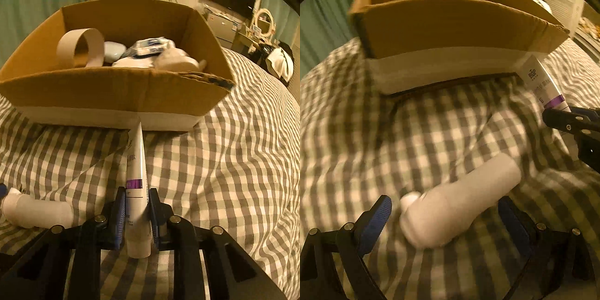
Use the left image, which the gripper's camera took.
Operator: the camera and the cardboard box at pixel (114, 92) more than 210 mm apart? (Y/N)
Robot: N
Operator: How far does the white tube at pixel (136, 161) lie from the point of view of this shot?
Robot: Measured from the camera, the white tube at pixel (136, 161) is 106 mm away.
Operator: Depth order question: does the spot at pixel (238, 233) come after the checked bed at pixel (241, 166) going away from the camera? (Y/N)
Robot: N
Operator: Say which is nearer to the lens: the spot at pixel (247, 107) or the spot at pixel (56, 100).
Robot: Comparing how far the spot at pixel (247, 107) and the spot at pixel (56, 100) are from the camera, the nearer is the spot at pixel (56, 100).
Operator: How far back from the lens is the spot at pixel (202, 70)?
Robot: The spot at pixel (202, 70) has a depth from the camera of 113 mm.
